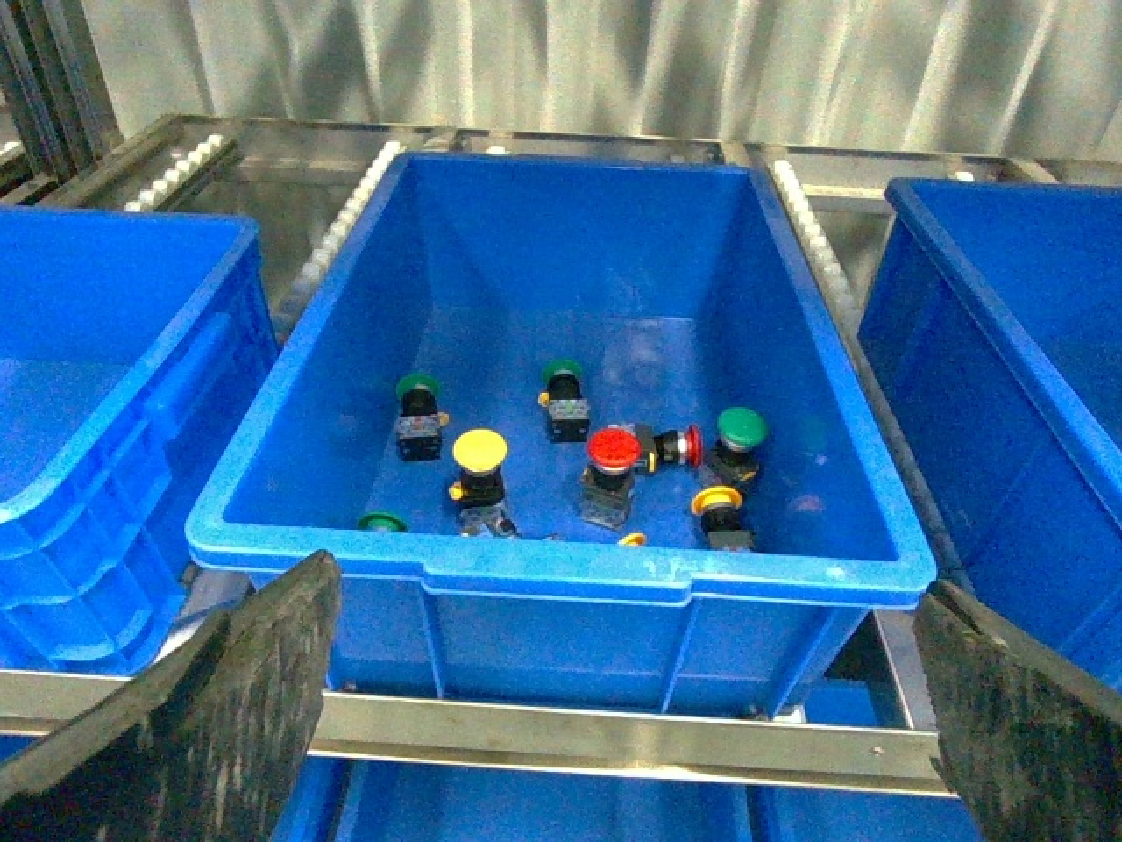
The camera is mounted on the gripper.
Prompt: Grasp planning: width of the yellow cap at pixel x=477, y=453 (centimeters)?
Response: Maybe 4.0 centimeters.

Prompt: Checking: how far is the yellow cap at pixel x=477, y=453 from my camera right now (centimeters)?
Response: It's roughly 51.8 centimeters from the lens.

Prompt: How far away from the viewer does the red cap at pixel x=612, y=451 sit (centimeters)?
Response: Roughly 51.6 centimeters from the viewpoint.

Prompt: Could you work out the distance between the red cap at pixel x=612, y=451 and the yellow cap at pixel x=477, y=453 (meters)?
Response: The distance is about 0.099 meters.

